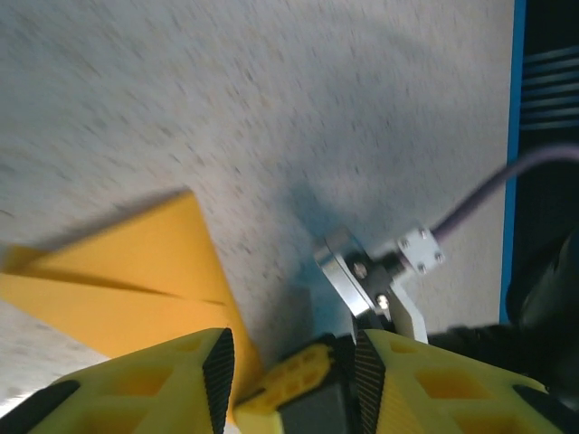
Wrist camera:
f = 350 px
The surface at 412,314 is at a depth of 16.6 centimeters.
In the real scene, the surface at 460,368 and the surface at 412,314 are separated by 10.2 centimeters, point to point.
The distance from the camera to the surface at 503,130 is 51.5 centimeters.
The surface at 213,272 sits 18.5 centimeters from the camera.
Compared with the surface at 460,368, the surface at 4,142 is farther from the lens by 5.5 centimeters.
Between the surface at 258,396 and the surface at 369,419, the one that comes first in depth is the surface at 369,419.
